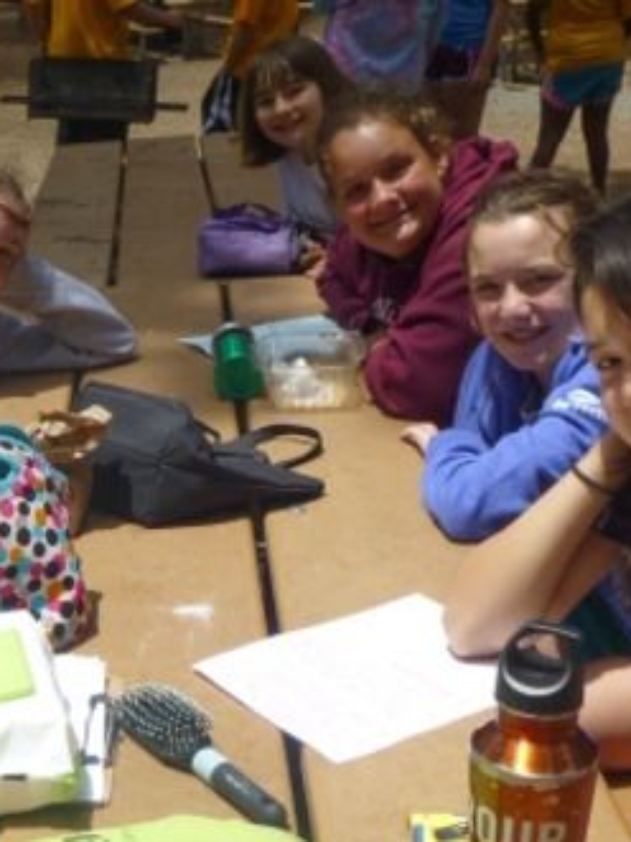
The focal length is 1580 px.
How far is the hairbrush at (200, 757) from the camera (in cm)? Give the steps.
Edge pixels: (114, 695), (290, 826)
Physical span parallel to the image plane ~ 26.4 cm
Span in pixels = sqrt((290 - 114)**2 + (826 - 695)**2) = 219 px
Distance from the camera = focal length * physical span / span in pixels = 1580 * 26.4 / 219 = 190.5 cm
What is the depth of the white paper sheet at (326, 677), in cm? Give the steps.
Edge pixels: (201, 676), (441, 604)
Physical span parallel to the image plane ~ 33.0 cm
Span in pixels = sqrt((441 - 201)**2 + (676 - 604)**2) = 251 px
Distance from the camera = focal length * physical span / span in pixels = 1580 * 33.0 / 251 = 207.7 cm
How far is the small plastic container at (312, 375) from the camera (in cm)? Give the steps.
Edge pixels: (263, 371), (360, 372)
Physical span parallel to the image plane ~ 20.3 cm
Span in pixels = sqrt((360 - 263)**2 + (372 - 371)**2) = 97 px
Distance from the camera = focal length * physical span / span in pixels = 1580 * 20.3 / 97 = 330.7 cm
